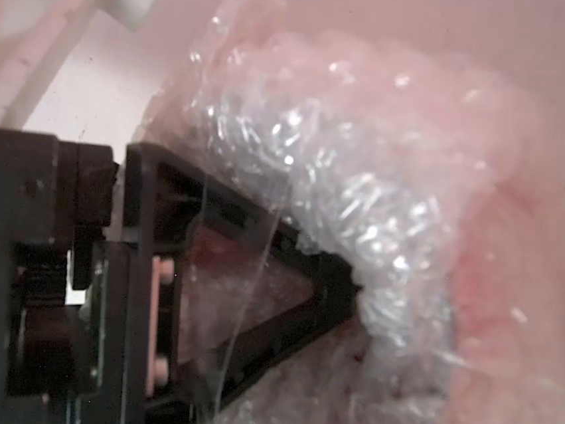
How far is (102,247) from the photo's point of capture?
0.292 feet

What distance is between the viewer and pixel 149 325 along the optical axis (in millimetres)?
90

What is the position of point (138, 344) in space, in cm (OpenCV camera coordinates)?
(-3.0, 2.6, 8.8)

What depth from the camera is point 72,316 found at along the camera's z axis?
0.100m

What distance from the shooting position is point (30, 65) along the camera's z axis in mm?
98

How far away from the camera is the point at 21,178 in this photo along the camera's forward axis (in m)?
0.082

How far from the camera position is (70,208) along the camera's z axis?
3.60 inches

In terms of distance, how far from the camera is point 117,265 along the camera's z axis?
0.088 meters

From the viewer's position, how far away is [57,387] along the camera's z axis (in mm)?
89

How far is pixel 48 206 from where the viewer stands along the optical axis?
0.085 meters

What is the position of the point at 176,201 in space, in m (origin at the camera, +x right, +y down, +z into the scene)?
(-0.025, -0.002, 0.099)

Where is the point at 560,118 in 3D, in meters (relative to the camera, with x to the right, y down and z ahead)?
(0.083, -0.026, 0.152)
